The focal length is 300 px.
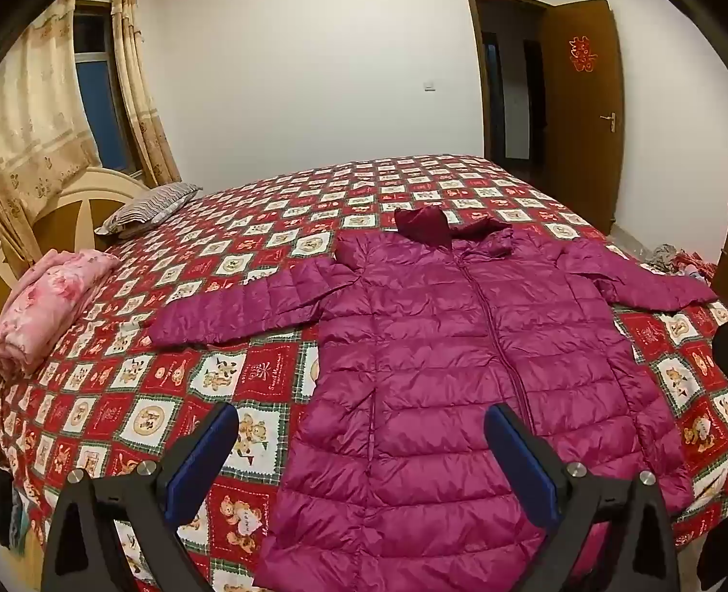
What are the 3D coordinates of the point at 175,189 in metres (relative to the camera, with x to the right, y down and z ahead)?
(-1.015, -0.603, 1.324)

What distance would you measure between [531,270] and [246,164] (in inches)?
83.12

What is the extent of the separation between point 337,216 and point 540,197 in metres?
0.600

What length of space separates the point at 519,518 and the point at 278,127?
7.539ft

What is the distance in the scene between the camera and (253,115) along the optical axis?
1751mm

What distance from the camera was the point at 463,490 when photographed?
193mm

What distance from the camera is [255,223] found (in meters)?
0.826

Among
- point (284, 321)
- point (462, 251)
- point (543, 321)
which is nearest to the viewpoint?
point (543, 321)

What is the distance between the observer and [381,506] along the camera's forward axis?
19.5 cm

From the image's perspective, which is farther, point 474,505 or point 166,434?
point 166,434

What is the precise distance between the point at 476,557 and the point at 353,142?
2266 millimetres

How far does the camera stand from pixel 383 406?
268mm

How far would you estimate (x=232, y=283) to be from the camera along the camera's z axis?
0.554 meters

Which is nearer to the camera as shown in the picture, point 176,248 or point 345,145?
point 176,248

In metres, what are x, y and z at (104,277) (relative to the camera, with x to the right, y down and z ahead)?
(-0.887, -0.089, 0.741)

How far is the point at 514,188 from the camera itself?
2.625 feet

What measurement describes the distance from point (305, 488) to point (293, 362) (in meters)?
0.175

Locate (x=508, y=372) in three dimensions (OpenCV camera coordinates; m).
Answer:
(0.149, 0.076, 0.276)

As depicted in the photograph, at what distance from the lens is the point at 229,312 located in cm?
44.6

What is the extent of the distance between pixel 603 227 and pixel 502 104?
2320 millimetres

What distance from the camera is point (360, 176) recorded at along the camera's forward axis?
1075 mm

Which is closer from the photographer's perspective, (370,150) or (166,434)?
(166,434)

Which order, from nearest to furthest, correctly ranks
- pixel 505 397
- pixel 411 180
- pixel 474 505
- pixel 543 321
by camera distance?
pixel 474 505, pixel 505 397, pixel 543 321, pixel 411 180
